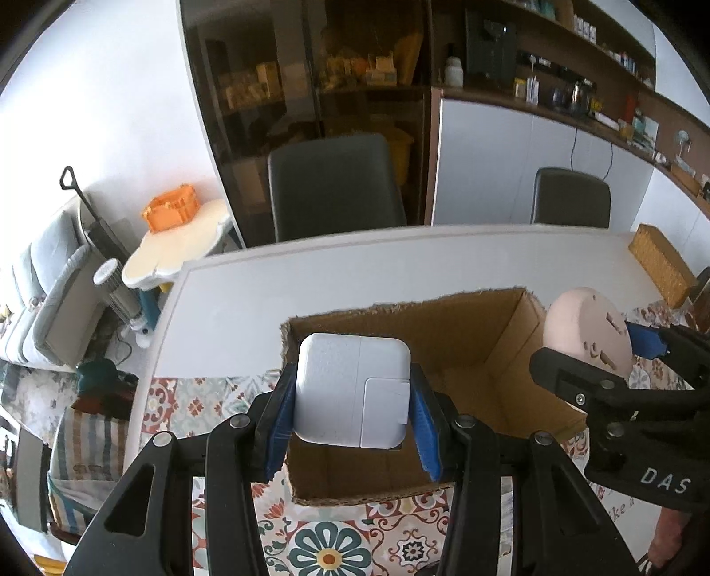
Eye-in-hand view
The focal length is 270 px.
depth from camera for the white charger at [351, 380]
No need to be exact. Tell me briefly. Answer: Roughly 9 cm.
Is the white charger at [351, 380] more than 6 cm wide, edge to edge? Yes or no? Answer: No.
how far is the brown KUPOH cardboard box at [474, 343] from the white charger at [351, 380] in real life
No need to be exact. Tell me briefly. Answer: Best guess: 22 cm.
